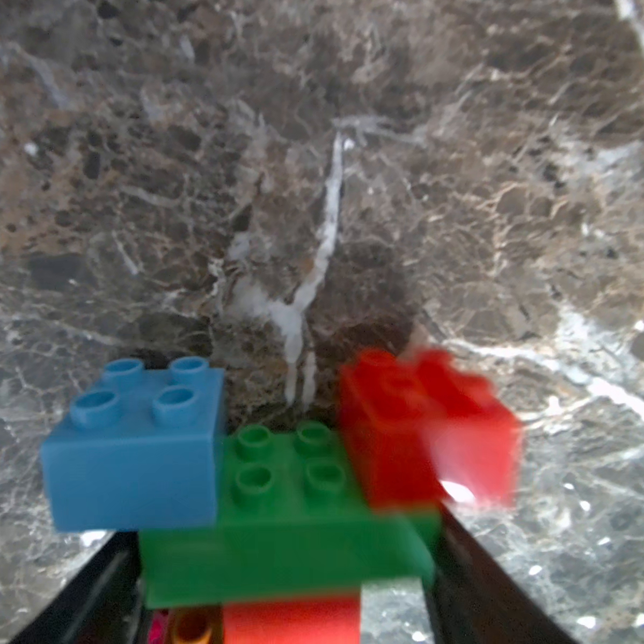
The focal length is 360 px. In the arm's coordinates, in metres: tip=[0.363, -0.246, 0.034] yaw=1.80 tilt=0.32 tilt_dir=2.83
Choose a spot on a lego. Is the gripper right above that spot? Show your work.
Lego: at (278, 502)
Spot straight below the gripper: (284, 516)
Offset right in the picture ≈ -0.004 m
Offset up in the picture ≈ 0.015 m
Picture right, in the arm's axes = (cos(yaw), sin(yaw)) = (cos(1.80), sin(1.80)) = (-0.227, 0.974)
Picture up, in the arm's axes = (-sin(yaw), cos(yaw)) = (-0.974, -0.227)
Move = offset right × picture right + offset up × picture up = -0.004 × (-0.227, 0.974) + 0.015 × (-0.974, -0.227) = (-0.014, -0.007) m
New position = tip + move = (0.363, -0.246) + (-0.014, -0.007) = (0.349, -0.253) m
Distance to move = √((-0.014)² + (-0.007)²) = 0.016 m
Lined up (within 0.02 m)? 0.016 < 0.02, so yes
